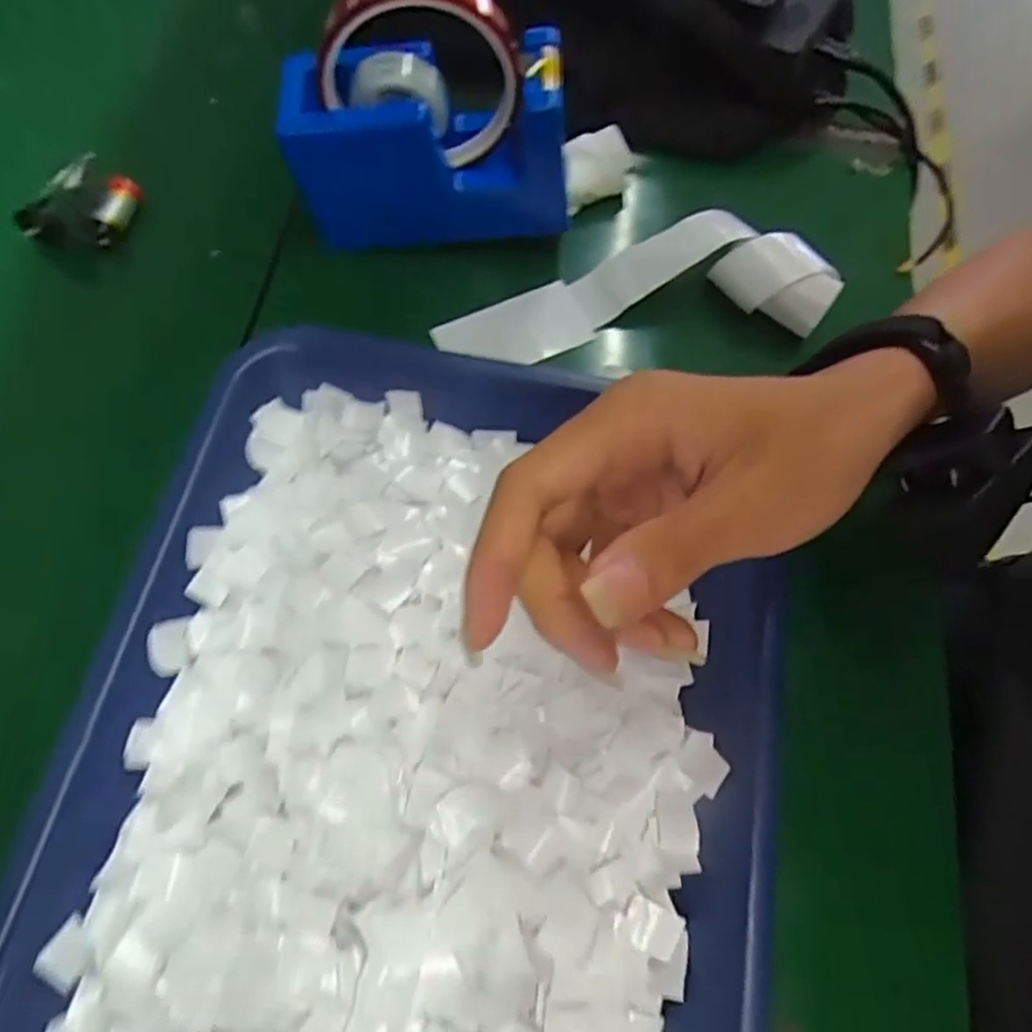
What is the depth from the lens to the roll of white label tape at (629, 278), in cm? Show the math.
Edges: (429, 332), (842, 290)
True size across the view ≈ 21.5 cm
Size in the image = √((842 − 429)² + (332 − 290)²) = 415 px
Focal length ≈ 680 px
Distance from the camera = focal length × true size / size in the image = 680 × 21.5 / 415 = 35.2 cm
